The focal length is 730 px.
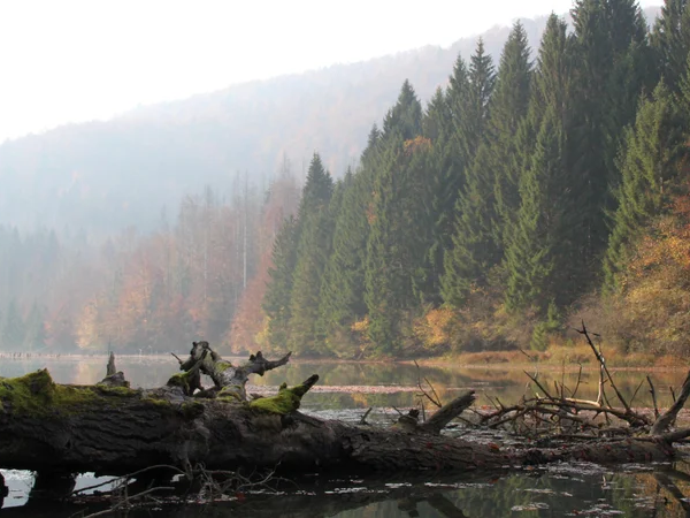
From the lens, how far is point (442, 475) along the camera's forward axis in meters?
8.43

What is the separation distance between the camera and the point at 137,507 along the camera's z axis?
285 inches

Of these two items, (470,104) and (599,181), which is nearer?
(599,181)

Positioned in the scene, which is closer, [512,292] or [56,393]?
[56,393]

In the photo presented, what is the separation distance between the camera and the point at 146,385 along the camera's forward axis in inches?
1049

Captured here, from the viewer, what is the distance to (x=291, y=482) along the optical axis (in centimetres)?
831

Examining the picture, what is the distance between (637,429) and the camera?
10.7m

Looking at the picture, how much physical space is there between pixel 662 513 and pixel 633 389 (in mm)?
16547

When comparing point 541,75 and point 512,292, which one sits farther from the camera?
point 541,75

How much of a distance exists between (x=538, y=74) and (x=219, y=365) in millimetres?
47998

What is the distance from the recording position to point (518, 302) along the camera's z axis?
4464cm

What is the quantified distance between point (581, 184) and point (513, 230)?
5120 mm

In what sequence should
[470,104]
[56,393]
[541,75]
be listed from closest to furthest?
[56,393] < [541,75] < [470,104]

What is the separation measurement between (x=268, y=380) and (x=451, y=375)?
8.38 meters

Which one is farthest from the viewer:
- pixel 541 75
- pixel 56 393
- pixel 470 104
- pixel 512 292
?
pixel 470 104

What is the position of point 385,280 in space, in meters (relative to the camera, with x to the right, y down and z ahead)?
(3.23, 1.68, 57.86)

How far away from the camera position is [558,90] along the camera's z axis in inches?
1991

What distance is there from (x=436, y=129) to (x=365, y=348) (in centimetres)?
2256

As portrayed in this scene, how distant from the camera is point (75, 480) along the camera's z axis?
8.93m

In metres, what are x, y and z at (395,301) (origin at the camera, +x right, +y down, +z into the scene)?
(3.95, 3.31, 57.81)

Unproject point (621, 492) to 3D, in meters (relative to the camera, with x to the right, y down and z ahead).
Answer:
(2.76, 2.32, 7.24)

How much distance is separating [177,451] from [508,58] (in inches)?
2169

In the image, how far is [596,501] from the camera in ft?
22.5
